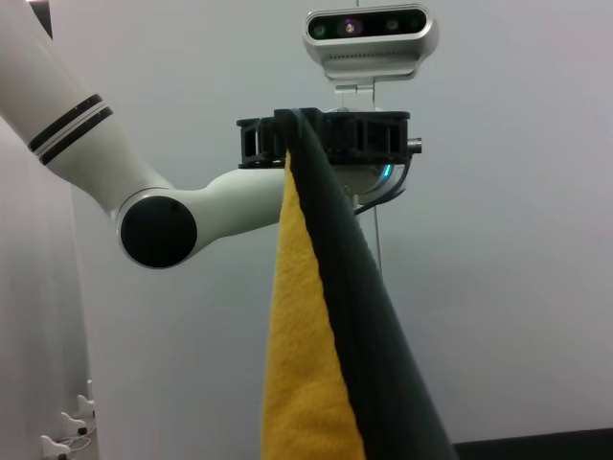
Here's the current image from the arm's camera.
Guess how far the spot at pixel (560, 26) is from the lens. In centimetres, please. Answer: 77.7
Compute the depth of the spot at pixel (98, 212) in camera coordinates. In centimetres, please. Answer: 75.6
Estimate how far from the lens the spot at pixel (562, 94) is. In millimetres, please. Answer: 778
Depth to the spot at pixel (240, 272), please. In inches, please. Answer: 30.1
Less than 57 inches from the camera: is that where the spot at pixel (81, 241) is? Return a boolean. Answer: True
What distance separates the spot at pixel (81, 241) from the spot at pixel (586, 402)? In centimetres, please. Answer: 69.9
